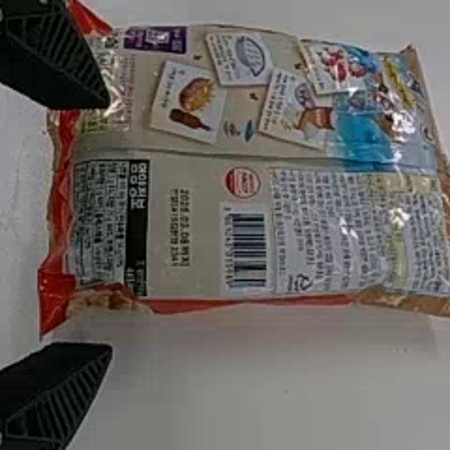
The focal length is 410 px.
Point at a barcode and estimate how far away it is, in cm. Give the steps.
Pixel: (244, 222)
Edges: (246, 210), (246, 291)
Size in pixels = 291 - 210 = 81 px
Actual size ~ 3.5 cm
Distance from the camera = focal length * actual size / size in pixels = 410 * 3.5 / 81 = 17.7 cm
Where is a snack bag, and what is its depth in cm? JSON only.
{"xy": [255, 188], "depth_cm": 18.3}
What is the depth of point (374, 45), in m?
0.320
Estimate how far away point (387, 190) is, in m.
0.201
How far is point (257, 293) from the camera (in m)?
0.175
